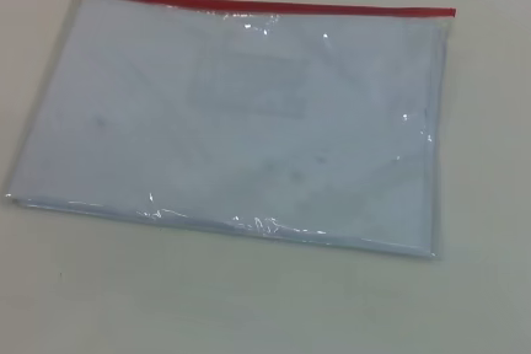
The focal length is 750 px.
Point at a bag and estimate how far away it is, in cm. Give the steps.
Pixel: (245, 121)
Edge pixels: (37, 100), (437, 133)
Size in the image = √((437 − 37)² + (133 − 100)²) = 401 px
Physical size ≈ 31.4 cm
Depth = focal length × physical size ÷ size in the image = 750 × 31.4 ÷ 401 = 58.7 cm
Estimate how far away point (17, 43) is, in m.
0.617
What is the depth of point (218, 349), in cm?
49.1
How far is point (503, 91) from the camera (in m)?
0.621
